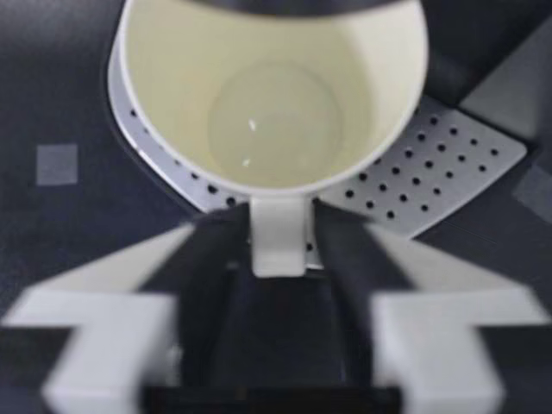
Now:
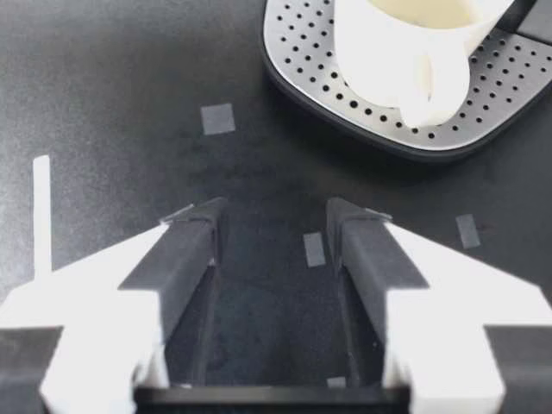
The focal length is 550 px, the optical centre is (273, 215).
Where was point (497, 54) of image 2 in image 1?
[425, 138]
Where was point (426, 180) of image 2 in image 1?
[312, 283]
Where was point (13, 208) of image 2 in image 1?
out of view
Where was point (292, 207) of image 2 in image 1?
hidden
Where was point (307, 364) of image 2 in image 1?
out of view
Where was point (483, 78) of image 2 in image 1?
[399, 169]
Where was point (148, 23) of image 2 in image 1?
out of view
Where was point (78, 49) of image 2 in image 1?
out of view
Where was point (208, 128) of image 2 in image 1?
[42, 177]
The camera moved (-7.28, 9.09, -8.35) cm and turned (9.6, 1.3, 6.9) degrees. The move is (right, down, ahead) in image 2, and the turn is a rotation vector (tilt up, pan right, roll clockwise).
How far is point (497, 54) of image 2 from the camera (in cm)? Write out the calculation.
Same point in image 1: (425, 138)
Lens distortion: small
Corrected for the turn = (425, 138) rotated by (-9.6, -1.3, -6.9) degrees = (405, 214)
Parallax in y = 214 - 54 = 160 px
Pixels from centre = 214 - 215 = -1 px
Depth = (focal length · move down - pixels from centre · move ahead) / parallax = (550 · 9.09 - (-1) · (-8.35)) / 160 = (4999.5 - 8.35) / 160 = 4991.15 / 160 = 31.2 cm
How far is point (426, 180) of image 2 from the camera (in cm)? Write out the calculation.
Same point in image 1: (312, 283)
Lens distortion: small
Corrected for the turn = (312, 283) rotated by (-9.6, -1.3, -6.9) degrees = (314, 374)
Parallax in y = 374 - 180 = 194 px
Pixels from centre = 374 - 215 = 159 px
Depth = (focal length · move down - pixels from centre · move ahead) / parallax = (550 · 9.09 - 159 · (-8.35)) / 194 = (4999.5 - (-1327.65)) / 194 = 6327.15 / 194 = 32.6 cm
